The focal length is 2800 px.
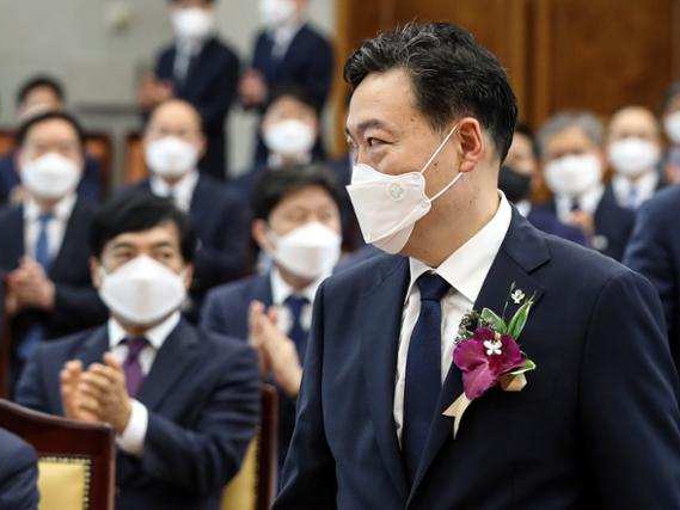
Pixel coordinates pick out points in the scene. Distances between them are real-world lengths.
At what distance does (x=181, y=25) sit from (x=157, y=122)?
3.06 meters

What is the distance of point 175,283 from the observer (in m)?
7.07

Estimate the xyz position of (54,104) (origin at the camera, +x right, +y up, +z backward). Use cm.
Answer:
(-153, 81, -1502)

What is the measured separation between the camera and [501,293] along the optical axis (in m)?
3.79

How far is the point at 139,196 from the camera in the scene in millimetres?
7370

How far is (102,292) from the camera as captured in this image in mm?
7065

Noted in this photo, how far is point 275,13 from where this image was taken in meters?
15.4

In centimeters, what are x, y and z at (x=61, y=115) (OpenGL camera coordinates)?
(-114, 57, -1147)

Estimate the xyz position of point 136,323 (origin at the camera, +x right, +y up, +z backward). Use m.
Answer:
(-0.51, -0.17, -7.01)

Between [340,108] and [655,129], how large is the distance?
427cm

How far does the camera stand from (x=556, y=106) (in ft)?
57.9

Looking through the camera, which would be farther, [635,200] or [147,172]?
[147,172]

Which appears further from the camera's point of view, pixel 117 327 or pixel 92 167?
pixel 92 167

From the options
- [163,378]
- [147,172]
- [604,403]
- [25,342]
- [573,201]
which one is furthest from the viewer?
[147,172]

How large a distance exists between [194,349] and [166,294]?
8.9 inches

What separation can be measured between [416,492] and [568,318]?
306mm

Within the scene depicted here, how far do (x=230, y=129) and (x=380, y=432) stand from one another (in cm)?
1444

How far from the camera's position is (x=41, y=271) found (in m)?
9.67

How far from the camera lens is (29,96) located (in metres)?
15.3

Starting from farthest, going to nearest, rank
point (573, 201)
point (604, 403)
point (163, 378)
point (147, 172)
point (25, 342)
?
point (147, 172) → point (573, 201) → point (25, 342) → point (163, 378) → point (604, 403)

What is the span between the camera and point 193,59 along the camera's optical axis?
15241 millimetres

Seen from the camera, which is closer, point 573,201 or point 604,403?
point 604,403

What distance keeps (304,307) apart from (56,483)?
8.89ft
